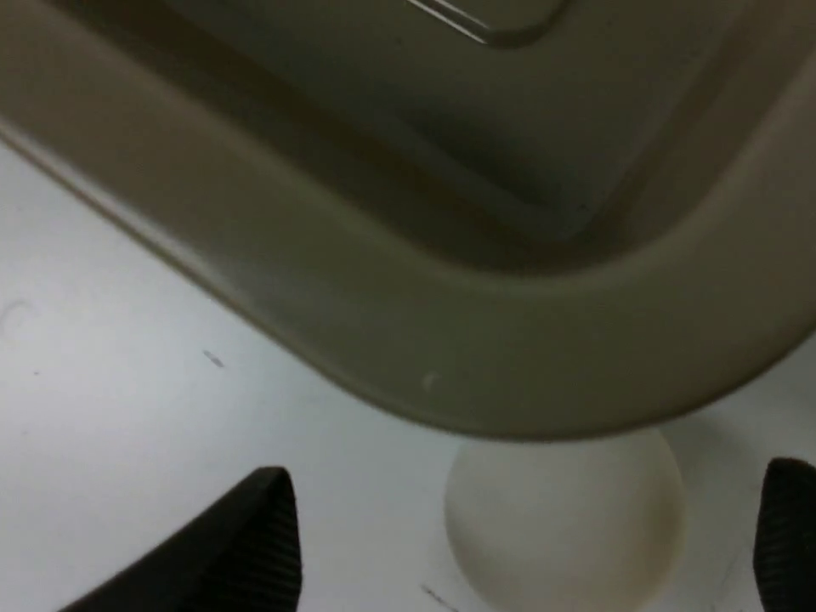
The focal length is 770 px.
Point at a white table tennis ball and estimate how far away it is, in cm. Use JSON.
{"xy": [563, 511], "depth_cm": 15.2}
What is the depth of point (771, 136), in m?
0.068
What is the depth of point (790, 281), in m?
0.065
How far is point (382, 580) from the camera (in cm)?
15.3
